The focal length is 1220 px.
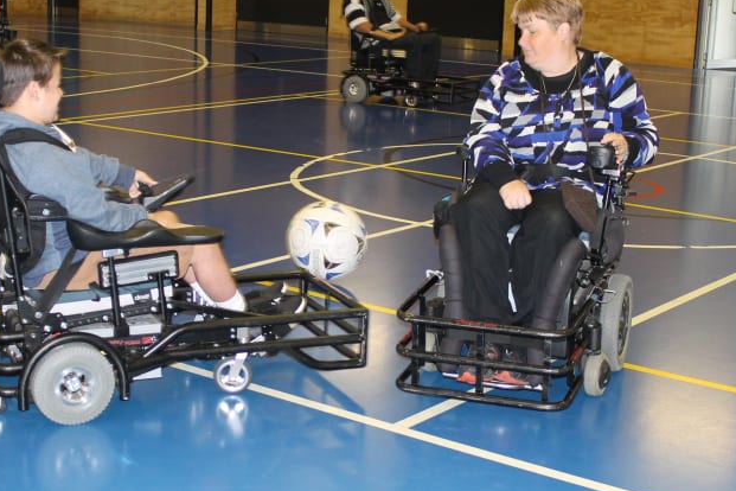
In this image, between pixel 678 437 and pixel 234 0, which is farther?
pixel 234 0

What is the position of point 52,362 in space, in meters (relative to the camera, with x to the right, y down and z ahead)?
(-1.12, 0.41, 4.27)

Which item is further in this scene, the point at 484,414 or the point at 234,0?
the point at 234,0

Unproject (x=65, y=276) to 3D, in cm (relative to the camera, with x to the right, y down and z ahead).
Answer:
(-110, 11, 440)

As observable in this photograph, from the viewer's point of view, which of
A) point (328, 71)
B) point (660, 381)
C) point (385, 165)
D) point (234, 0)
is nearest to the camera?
point (660, 381)

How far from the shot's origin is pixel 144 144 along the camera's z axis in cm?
1050

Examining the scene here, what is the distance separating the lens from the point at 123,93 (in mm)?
13963

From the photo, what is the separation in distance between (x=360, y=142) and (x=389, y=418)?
6.83 metres

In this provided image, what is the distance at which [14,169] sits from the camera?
14.1 ft

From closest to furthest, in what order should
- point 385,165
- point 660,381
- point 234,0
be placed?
point 660,381, point 385,165, point 234,0

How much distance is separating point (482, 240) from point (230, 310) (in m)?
1.03

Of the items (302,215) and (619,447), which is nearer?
(619,447)

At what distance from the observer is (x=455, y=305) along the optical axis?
15.7 feet

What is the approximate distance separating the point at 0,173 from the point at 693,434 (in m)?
2.70

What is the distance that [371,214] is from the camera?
8.15m

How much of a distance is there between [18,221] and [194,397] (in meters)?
0.96

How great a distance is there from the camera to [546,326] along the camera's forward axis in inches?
184

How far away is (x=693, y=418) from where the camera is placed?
4.71 metres

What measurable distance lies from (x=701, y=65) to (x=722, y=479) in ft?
55.2

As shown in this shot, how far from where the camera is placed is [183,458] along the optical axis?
163 inches

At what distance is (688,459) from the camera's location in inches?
169

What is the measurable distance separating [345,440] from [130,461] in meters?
0.77

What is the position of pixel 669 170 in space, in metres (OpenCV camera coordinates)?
(2.54, -0.63, 10.40)
